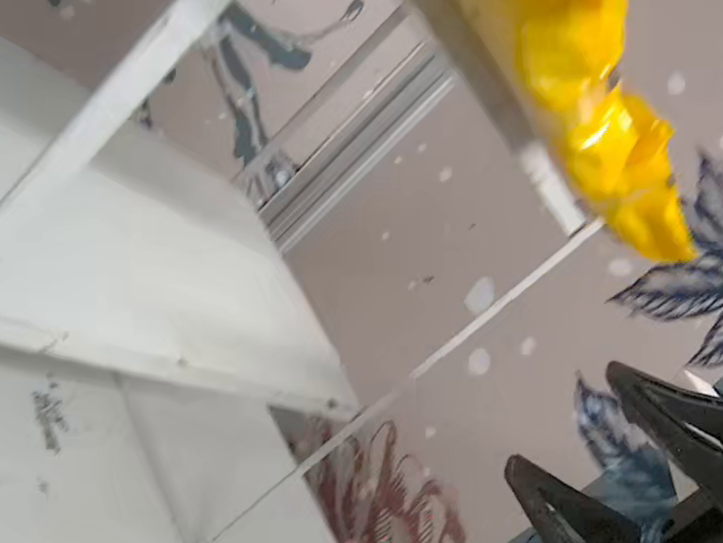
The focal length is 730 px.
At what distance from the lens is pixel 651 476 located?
618 mm

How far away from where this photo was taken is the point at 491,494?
0.685m

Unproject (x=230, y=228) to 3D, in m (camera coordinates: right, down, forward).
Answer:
(-0.085, -0.023, 0.489)

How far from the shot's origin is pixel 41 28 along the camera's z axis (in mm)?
602

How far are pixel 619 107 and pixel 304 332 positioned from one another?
0.949ft

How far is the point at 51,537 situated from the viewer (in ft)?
1.351

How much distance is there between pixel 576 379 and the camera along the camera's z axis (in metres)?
0.672

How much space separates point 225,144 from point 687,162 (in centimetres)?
44.4

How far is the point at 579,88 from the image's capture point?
0.644ft

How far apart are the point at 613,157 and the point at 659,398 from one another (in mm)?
97

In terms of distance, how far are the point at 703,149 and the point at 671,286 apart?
0.116 m

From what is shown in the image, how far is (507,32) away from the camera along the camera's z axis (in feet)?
0.604

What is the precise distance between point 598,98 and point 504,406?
1.732ft

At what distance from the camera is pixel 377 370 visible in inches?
30.59

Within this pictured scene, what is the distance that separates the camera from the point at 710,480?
0.811 feet

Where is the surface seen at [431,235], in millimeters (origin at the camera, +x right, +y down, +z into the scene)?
(74, -31, 782)

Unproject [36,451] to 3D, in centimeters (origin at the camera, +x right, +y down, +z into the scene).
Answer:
(-20.4, 10.7, 44.9)
